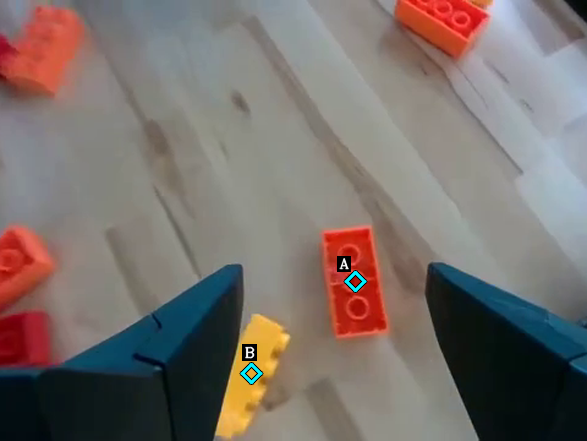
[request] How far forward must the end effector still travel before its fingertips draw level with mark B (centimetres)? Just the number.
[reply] 7.7
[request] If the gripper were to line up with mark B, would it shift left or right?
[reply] left
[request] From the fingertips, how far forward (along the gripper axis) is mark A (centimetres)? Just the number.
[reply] 11.6
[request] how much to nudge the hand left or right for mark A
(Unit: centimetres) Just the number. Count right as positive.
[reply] 1.8
